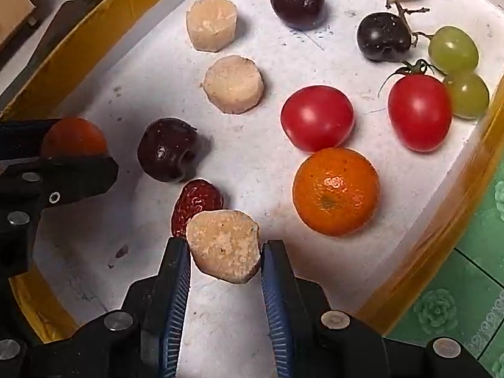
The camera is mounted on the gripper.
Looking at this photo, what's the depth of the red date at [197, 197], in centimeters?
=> Around 16.0 cm.
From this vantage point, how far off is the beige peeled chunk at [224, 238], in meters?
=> Around 0.117 m.
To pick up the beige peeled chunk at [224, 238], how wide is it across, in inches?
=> Around 0.9 in.
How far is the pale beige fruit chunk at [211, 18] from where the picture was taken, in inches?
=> Around 7.5 in.
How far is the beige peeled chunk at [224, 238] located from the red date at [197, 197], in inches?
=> Around 1.8 in.
